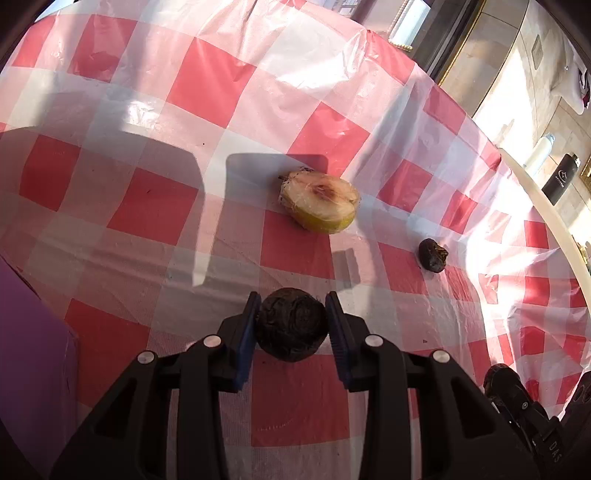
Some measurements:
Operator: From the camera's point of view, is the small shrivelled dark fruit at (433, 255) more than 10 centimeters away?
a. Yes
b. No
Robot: a
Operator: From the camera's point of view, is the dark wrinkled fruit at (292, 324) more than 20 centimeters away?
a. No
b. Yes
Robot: a
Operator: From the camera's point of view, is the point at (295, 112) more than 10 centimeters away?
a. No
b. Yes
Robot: b
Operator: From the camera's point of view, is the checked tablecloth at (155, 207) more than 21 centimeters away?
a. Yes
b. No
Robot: b
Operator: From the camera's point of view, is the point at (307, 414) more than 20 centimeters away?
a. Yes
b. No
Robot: b
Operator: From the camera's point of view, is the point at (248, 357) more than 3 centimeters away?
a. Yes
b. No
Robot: a
